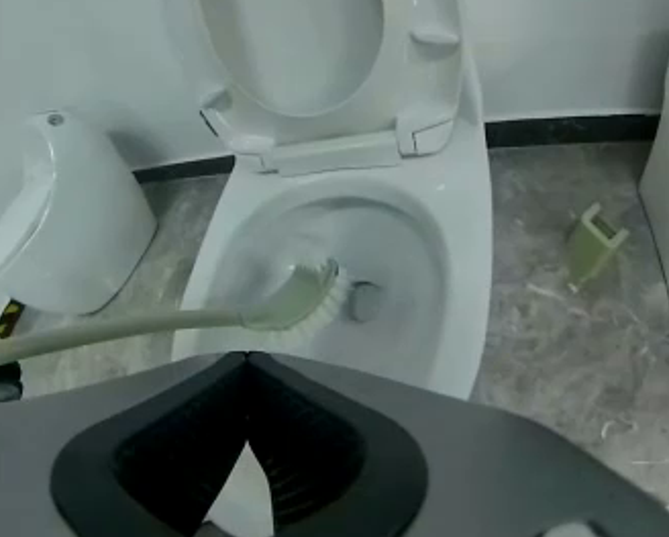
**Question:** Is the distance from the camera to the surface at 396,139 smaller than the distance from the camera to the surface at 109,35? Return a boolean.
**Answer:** True

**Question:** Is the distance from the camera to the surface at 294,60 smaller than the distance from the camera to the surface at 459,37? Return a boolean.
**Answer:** False

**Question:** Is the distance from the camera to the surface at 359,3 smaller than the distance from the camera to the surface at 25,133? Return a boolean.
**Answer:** True

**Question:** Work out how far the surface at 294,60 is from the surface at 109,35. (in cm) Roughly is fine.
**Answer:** 76 centimeters.

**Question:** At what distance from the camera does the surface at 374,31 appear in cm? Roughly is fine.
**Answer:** 29 centimeters.

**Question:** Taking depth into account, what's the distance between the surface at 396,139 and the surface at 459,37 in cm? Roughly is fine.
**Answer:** 14 centimeters.

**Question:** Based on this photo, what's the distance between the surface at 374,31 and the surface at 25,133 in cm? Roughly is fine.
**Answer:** 111 centimeters.

